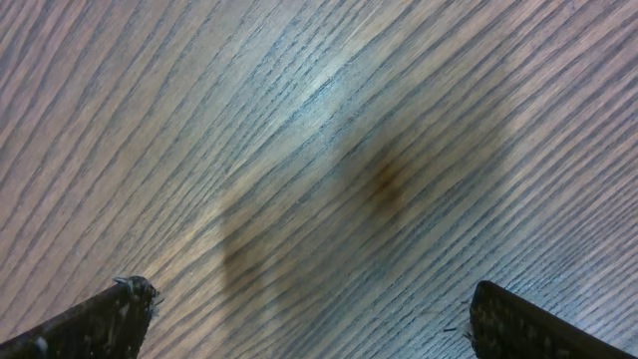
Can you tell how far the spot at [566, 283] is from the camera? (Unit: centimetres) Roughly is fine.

13 centimetres

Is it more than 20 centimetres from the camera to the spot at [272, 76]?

nope

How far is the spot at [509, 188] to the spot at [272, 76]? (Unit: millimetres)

108 millimetres

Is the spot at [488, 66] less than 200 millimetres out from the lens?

yep

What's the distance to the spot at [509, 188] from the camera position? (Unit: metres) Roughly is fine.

0.13 metres

